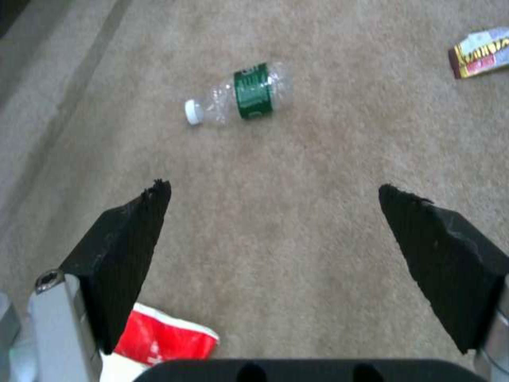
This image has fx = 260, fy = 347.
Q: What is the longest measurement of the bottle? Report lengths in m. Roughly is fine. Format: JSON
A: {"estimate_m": 0.19}
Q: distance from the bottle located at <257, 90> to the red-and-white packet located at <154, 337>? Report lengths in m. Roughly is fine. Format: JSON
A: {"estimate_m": 0.29}
